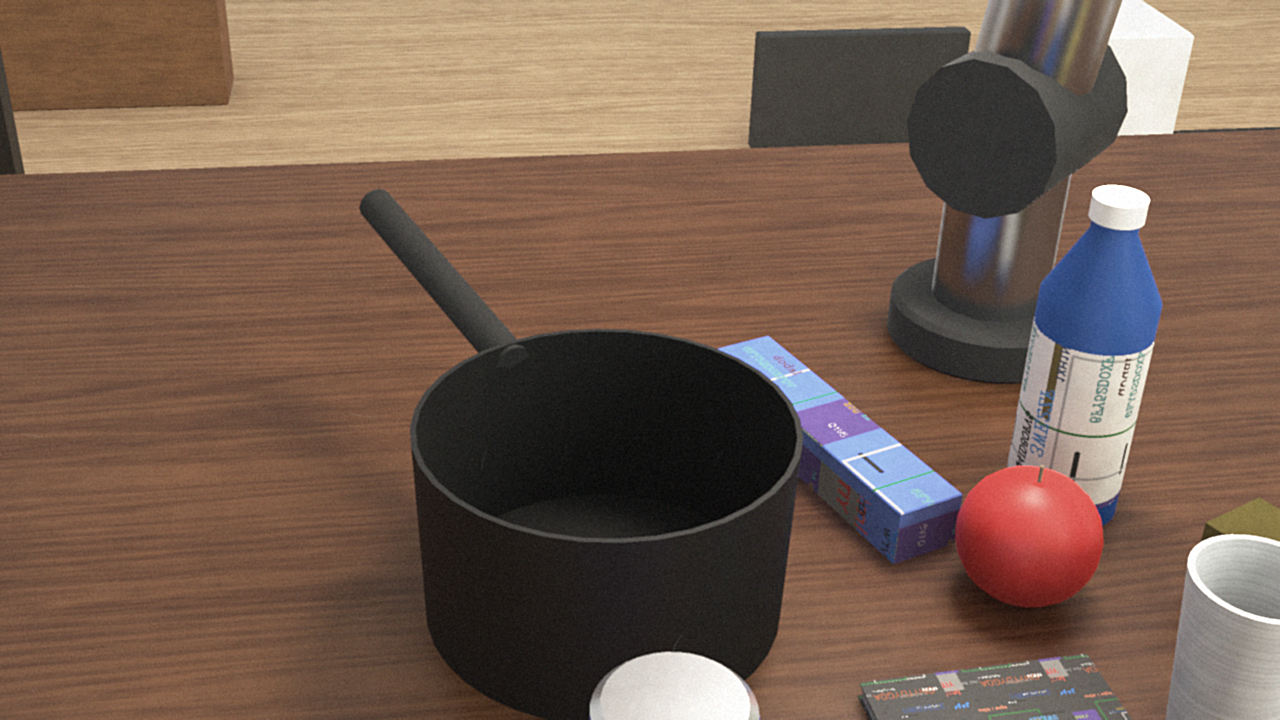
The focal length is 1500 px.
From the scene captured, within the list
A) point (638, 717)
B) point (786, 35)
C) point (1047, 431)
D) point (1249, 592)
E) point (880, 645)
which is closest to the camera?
point (638, 717)

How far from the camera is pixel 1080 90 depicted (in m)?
0.960

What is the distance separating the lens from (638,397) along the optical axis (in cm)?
86.9

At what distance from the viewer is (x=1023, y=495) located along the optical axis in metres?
0.799

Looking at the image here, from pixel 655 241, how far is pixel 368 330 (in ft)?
0.858

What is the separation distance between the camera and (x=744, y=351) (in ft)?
3.259

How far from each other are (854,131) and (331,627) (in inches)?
95.69

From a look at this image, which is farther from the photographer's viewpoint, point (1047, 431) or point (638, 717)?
point (1047, 431)

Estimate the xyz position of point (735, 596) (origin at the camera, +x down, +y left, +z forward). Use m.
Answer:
(0.115, -0.046, 0.728)

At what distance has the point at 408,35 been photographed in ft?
11.929

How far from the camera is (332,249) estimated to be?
1189mm

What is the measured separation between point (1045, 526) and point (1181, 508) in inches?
6.81

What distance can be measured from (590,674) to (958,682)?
0.190 m

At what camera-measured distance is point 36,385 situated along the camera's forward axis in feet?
3.282

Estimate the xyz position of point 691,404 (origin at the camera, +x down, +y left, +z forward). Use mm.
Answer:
(25, -29, 858)

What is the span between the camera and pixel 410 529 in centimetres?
87.5

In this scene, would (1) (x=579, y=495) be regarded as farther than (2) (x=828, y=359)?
No
